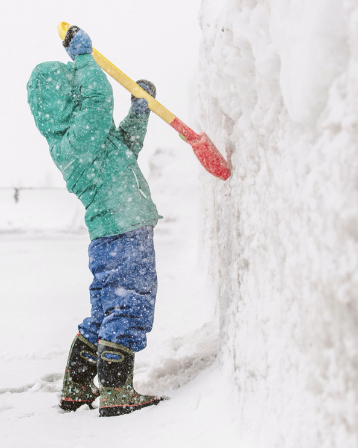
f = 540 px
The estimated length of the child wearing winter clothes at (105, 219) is 1.2m.
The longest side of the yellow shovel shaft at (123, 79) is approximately 0.5m.
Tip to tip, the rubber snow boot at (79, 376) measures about 0.2m.
